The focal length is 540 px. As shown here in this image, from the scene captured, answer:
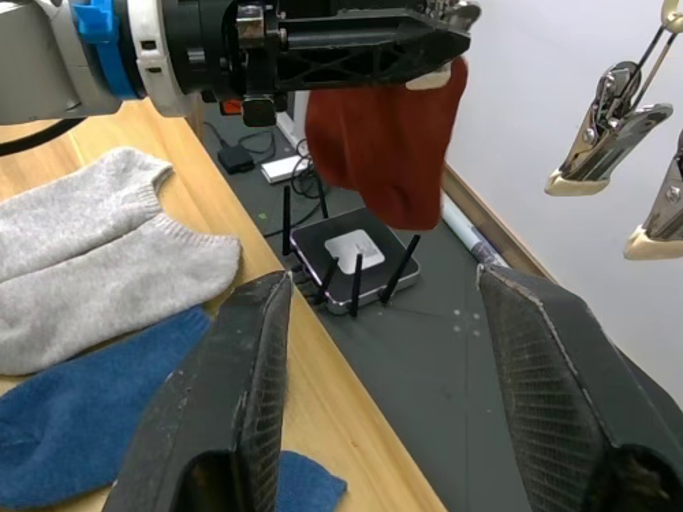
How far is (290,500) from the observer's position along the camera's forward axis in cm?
29.6

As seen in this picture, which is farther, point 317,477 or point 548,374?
point 317,477

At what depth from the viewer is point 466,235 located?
1342 millimetres

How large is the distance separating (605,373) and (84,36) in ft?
0.671

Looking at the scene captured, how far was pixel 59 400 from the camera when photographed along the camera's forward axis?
11.92 inches

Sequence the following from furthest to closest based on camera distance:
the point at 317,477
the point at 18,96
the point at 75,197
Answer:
the point at 75,197
the point at 317,477
the point at 18,96

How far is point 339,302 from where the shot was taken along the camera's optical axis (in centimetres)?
115.1

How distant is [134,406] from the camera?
1.025 ft

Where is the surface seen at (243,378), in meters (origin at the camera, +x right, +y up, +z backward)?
(-0.012, -0.015, -0.068)

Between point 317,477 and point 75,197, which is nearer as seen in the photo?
point 317,477

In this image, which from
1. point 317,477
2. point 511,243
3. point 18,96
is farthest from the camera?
point 511,243

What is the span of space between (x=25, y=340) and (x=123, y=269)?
2.97 inches

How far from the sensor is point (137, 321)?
35.2 cm

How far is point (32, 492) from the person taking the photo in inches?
10.97

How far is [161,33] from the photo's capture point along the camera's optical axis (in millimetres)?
191

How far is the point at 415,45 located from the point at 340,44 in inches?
1.17

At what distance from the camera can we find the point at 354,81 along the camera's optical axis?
20.9 cm

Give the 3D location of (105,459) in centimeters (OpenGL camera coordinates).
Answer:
(-12.9, -11.1, -29.5)

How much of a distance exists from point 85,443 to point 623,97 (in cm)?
31.2

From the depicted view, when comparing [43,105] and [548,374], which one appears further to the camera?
[43,105]

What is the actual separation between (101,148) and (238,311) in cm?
45.3

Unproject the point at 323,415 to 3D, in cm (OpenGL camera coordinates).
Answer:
(-1.1, -9.8, -33.4)
